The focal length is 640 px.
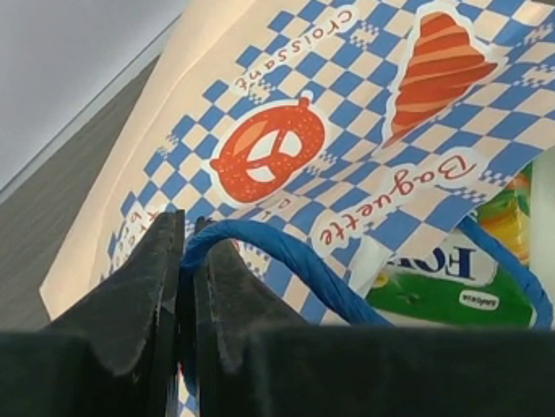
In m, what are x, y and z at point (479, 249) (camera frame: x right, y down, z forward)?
(0.121, 0.024, 0.408)

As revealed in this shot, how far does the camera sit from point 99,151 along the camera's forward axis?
1.920ft

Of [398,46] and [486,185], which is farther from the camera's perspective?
[398,46]

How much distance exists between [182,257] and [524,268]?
0.328m

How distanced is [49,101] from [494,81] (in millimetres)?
461

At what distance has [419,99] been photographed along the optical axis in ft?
0.795

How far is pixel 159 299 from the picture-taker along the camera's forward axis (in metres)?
0.093

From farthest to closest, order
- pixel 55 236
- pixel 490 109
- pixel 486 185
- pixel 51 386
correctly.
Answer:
pixel 55 236
pixel 490 109
pixel 486 185
pixel 51 386

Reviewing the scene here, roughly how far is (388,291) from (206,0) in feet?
0.755

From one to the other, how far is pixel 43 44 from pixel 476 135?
42.7cm

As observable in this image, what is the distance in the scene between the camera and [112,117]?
1.915 ft

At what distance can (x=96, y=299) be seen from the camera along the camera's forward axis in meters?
0.091

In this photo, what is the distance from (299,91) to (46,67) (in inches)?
13.28

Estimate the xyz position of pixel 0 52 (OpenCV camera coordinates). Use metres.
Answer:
(-0.230, -0.129, 0.499)

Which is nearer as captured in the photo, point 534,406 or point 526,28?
point 534,406

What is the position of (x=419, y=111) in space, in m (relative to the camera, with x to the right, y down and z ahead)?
(0.051, -0.036, 0.239)

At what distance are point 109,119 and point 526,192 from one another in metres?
0.365

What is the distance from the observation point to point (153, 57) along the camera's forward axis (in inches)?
22.73

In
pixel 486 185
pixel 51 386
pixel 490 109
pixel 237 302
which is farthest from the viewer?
pixel 490 109

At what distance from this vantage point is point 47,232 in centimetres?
60.3

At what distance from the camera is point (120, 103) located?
58.2 centimetres

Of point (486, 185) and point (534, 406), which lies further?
point (486, 185)

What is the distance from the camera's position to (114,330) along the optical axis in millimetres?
80
